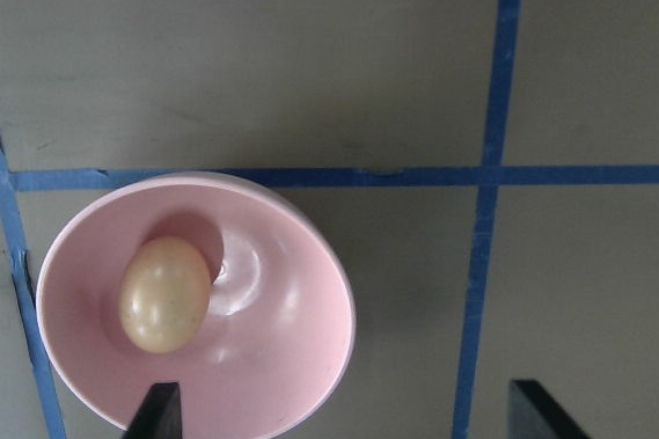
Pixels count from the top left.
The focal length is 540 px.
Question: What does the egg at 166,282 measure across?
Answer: 1.7 inches

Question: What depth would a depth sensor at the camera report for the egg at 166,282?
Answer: 9.8 inches

